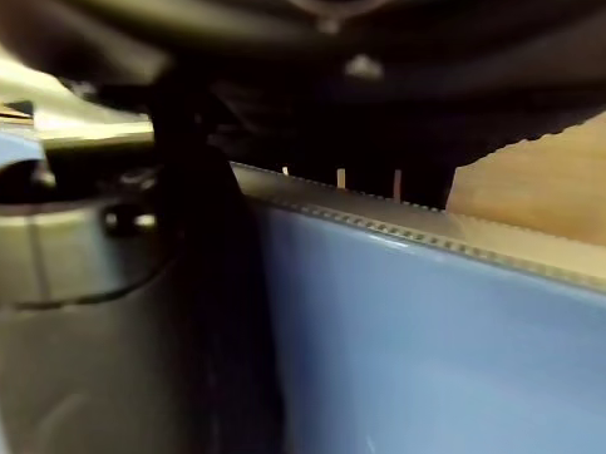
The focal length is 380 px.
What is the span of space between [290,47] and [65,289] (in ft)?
0.11

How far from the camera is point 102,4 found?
3.7cm

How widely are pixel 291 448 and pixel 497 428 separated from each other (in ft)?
0.15

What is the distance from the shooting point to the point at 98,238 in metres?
0.04

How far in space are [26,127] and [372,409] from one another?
8.8 centimetres

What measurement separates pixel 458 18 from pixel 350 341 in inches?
1.97

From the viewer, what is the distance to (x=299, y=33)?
0.04 meters

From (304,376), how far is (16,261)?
0.05m

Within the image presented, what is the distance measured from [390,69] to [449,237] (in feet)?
0.08

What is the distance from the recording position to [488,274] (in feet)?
0.17

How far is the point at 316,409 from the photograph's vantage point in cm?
7.6

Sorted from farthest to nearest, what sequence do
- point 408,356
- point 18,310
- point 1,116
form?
point 1,116 > point 408,356 > point 18,310

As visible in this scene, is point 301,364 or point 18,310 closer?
point 18,310

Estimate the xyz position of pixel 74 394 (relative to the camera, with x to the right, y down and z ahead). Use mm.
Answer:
(-26, 19, 43)

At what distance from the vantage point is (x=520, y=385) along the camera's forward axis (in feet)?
0.18

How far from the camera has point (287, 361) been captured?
0.238 feet

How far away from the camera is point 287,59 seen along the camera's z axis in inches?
1.59

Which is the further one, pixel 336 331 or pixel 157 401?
pixel 336 331

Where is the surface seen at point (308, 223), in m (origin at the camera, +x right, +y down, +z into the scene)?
(0.001, 0.000, 0.061)

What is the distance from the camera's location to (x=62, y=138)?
0.155 ft

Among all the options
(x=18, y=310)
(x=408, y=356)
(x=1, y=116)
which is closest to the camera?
(x=18, y=310)

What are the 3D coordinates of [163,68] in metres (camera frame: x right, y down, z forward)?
(-0.015, -0.017, 0.043)

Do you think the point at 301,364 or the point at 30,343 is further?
the point at 301,364
